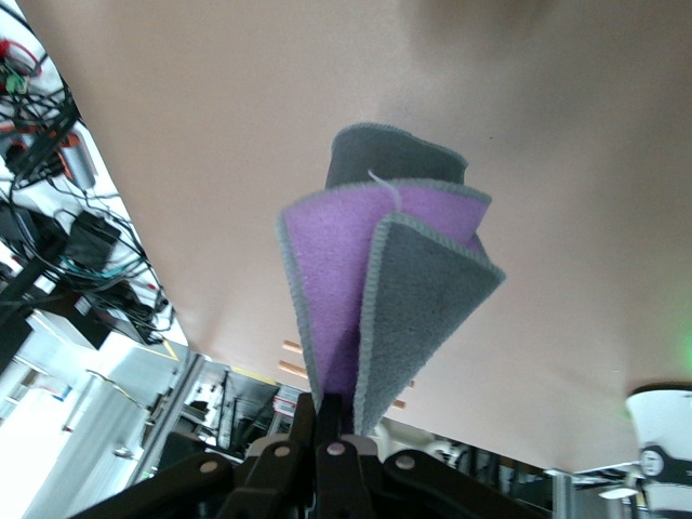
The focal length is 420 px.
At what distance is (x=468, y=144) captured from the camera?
0.408m

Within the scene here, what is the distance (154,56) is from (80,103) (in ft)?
0.519

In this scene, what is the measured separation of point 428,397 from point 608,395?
346 millimetres

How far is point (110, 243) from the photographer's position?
803mm

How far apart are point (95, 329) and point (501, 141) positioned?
3.713ft

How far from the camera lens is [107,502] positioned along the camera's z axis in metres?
0.095

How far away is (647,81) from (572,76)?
0.054 meters

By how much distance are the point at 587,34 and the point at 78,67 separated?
524mm

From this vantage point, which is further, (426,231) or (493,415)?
(493,415)

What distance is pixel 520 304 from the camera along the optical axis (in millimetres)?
572

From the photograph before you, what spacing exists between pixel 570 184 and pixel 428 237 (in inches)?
12.89

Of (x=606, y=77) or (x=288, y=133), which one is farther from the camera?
(x=288, y=133)

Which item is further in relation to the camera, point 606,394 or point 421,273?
point 606,394

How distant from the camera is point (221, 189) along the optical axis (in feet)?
1.877

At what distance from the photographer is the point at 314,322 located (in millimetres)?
154

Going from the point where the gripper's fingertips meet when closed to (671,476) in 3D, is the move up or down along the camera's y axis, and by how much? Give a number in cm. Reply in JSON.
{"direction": "down", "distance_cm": 23.6}

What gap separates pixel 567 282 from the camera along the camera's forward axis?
513mm

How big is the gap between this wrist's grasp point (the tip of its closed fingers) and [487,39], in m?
0.315

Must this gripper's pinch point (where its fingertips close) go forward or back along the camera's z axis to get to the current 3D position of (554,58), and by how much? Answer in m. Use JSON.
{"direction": "forward", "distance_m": 0.166}

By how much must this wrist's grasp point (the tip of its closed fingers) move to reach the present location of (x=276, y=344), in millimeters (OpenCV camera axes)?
(-151, 126, 773)

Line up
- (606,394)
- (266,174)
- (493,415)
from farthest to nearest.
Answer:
(493,415) → (606,394) → (266,174)

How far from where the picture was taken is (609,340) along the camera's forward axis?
575 millimetres

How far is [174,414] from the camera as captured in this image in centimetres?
128.4

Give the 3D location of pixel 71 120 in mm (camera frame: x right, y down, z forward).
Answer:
(-363, -185, 544)

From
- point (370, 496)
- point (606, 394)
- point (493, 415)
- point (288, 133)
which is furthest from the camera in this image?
point (493, 415)

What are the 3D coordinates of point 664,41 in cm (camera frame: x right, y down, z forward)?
(22.8, -15.9, 30.0)

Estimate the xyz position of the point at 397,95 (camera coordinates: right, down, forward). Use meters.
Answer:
(0.046, -0.155, 0.391)
